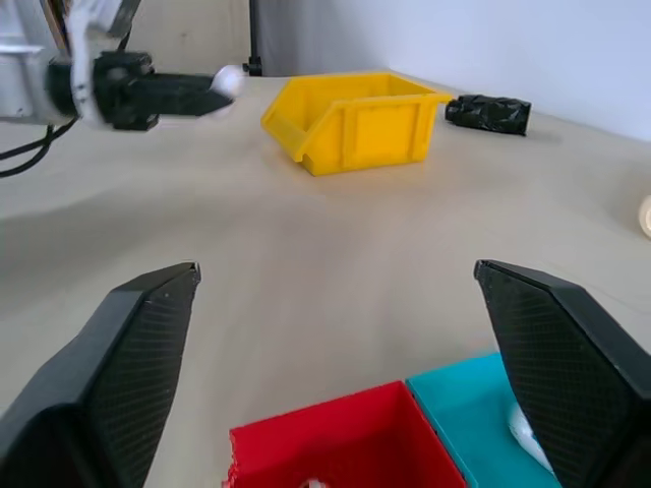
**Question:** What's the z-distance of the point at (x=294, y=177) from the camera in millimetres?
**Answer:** approx. 404 mm

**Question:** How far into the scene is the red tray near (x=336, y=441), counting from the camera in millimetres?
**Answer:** approx. 165 mm

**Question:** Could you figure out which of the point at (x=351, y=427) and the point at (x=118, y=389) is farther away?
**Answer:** the point at (x=351, y=427)

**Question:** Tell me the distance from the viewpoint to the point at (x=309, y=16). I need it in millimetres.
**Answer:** approx. 1112 mm

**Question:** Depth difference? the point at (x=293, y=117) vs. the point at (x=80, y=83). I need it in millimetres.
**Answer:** approx. 212 mm

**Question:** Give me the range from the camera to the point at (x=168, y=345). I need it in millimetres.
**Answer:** approx. 80 mm

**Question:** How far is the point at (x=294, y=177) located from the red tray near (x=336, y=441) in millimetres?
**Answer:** approx. 283 mm

